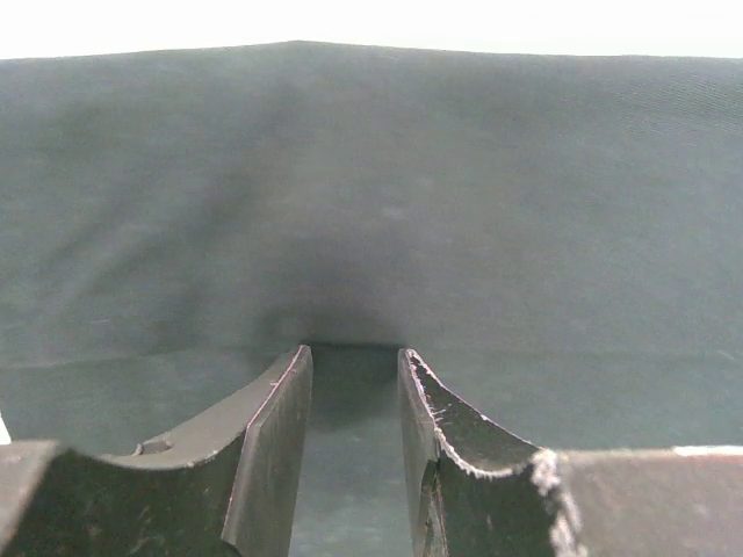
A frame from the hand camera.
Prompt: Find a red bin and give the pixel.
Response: not in frame

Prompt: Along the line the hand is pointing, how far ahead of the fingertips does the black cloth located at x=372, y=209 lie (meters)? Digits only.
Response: 0.033

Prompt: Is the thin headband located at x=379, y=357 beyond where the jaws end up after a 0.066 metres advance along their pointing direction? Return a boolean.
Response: thin headband not visible

